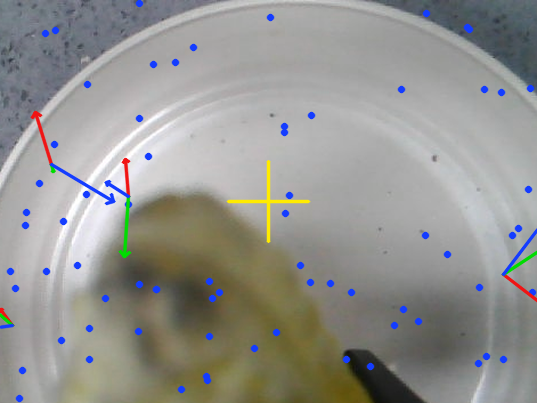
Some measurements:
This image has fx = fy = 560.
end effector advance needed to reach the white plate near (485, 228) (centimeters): 7.0
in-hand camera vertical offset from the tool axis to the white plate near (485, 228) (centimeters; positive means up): +1.1
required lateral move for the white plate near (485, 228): right
